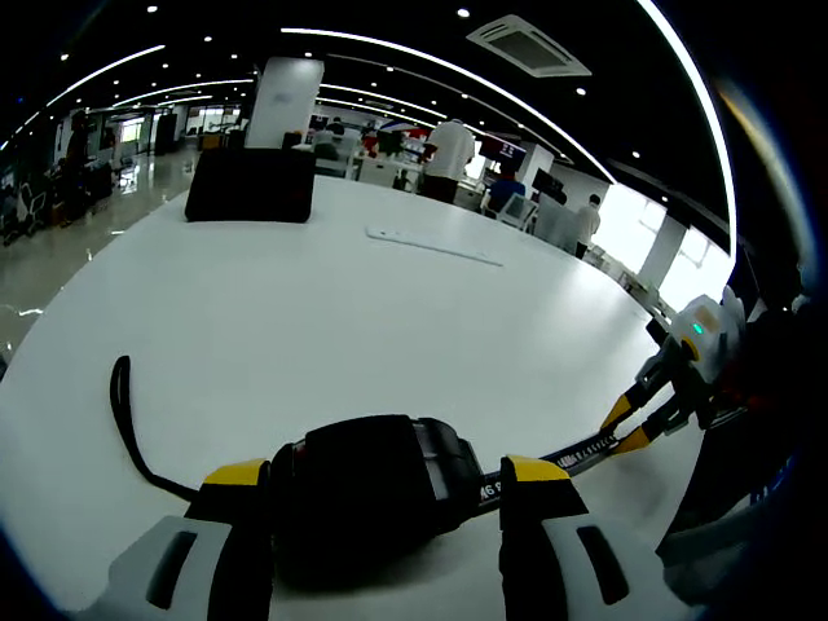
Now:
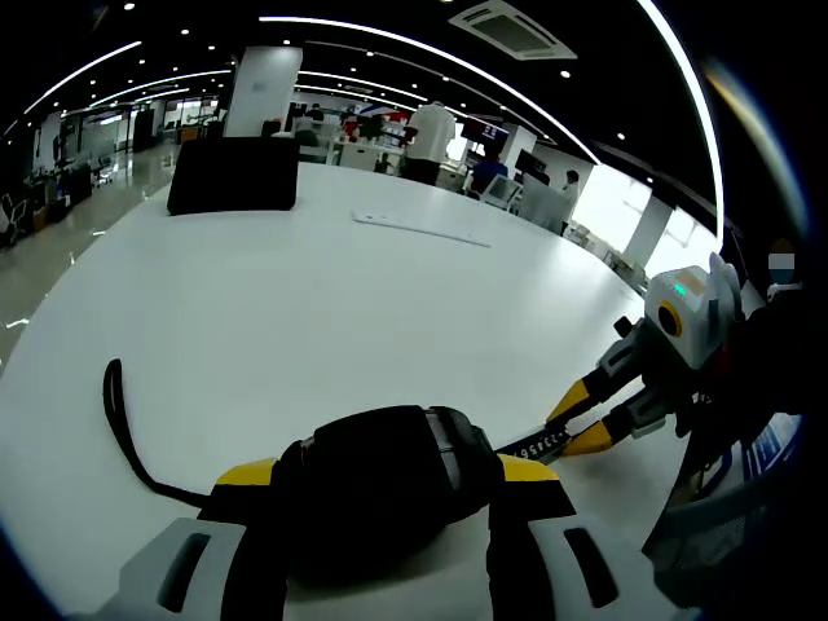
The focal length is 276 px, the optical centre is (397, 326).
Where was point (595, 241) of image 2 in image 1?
[610, 261]
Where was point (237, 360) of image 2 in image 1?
[243, 366]
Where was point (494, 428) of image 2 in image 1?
[496, 448]
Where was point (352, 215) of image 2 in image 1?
[366, 230]
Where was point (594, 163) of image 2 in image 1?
[610, 183]
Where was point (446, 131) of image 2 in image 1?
[465, 149]
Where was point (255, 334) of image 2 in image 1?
[263, 342]
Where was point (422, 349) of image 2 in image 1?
[428, 366]
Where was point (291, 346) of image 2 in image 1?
[297, 355]
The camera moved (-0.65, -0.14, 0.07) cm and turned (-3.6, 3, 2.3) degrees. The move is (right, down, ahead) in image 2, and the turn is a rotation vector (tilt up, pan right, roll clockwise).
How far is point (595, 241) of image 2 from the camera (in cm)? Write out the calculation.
Match in image 1: (610, 261)
Lens distortion: too large to triangulate
Estimated depth ≈ 430.3 cm
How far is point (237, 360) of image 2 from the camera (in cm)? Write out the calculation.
Match in image 1: (243, 366)
Lens distortion: too large to triangulate
Estimated depth ≈ 17.4 cm
